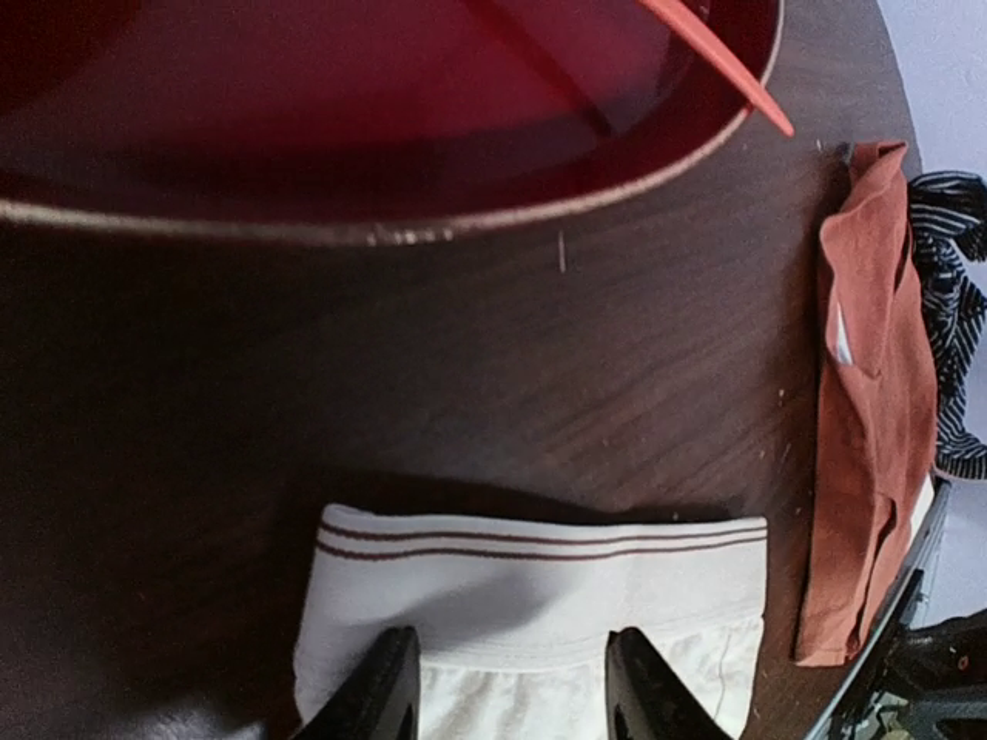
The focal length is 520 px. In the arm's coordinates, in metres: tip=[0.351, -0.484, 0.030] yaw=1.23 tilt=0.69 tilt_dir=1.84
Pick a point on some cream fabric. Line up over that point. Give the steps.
Cream fabric: at (512, 605)
Spot straight below the gripper: (485, 627)
Error right in the picture ≈ 0.007 m
Error up in the picture ≈ 0.004 m
Picture right, in the arm's axes = (cos(yaw), sin(yaw)) = (cos(1.23), sin(1.23)) = (0.334, 0.942)
Picture up, in the arm's axes = (-sin(yaw), cos(yaw)) = (-0.942, 0.334)
Move = error right × picture right + error up × picture up = 0.007 × (0.334, 0.942) + 0.004 × (-0.942, 0.334) = (-0.001, 0.008) m
Target = tip + move = (0.351, -0.484) + (-0.001, 0.008) = (0.350, -0.476) m
Distance to move = √((-0.001)² + 0.008²) = 0.008 m
Lined up to begin with (within 0.02 m)? 0.008 < 0.02, so yes
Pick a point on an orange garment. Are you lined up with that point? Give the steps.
Orange garment: at (861, 535)
Spot straight below the gripper: (485, 627)
Error right in the picture ≈ 0.186 m
Error up in the picture ≈ -0.023 m (measured in the arm's xy plane; from this camera angle, the point appears above the landing spot)
Picture right, in the arm's axes = (cos(yaw), sin(yaw)) = (cos(1.23), sin(1.23)) = (0.334, 0.942)
Picture up, in the arm's axes = (-sin(yaw), cos(yaw)) = (-0.942, 0.334)
Move = error right × picture right + error up × picture up = 0.186 × (0.334, 0.942) + (-0.023) × (-0.942, 0.334) = (0.084, 0.168) m
Target = tip + move = (0.351, -0.484) + (0.084, 0.168) = (0.435, -0.316) m
Distance to move = √(0.084² + 0.168²) = 0.188 m
Lined up (within 0.02 m)? 0.188 ≥ 0.02, so no
